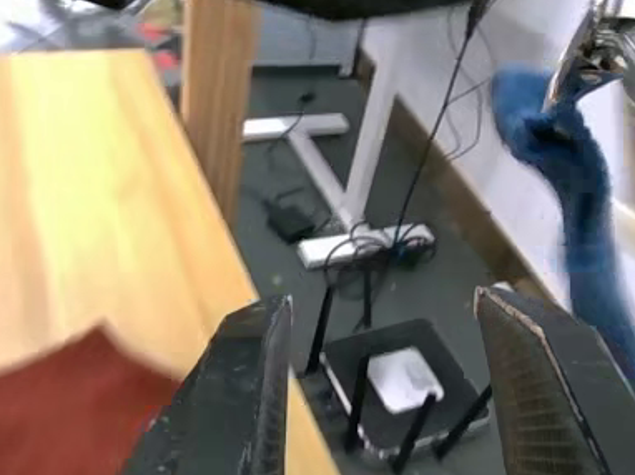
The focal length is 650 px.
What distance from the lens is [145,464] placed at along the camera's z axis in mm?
65

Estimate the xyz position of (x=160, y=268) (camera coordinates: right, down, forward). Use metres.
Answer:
(-0.089, 0.018, 0.371)

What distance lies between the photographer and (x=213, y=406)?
2.77 inches

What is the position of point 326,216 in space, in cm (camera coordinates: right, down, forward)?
(2.1, -4.5, 141.5)

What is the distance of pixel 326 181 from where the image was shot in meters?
1.486

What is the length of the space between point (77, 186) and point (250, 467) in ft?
1.265

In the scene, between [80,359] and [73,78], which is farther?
[73,78]

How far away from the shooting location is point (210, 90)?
0.505 m

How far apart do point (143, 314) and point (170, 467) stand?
0.949 feet

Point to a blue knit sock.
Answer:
(572,188)

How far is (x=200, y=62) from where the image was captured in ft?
1.613

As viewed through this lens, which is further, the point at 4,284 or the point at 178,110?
the point at 178,110

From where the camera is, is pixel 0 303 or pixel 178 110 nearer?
pixel 0 303

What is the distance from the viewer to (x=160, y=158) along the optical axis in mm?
451

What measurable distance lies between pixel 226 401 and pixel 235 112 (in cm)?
47.1

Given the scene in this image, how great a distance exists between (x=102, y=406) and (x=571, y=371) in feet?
0.849

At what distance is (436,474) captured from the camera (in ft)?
3.306

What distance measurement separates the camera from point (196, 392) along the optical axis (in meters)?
0.073
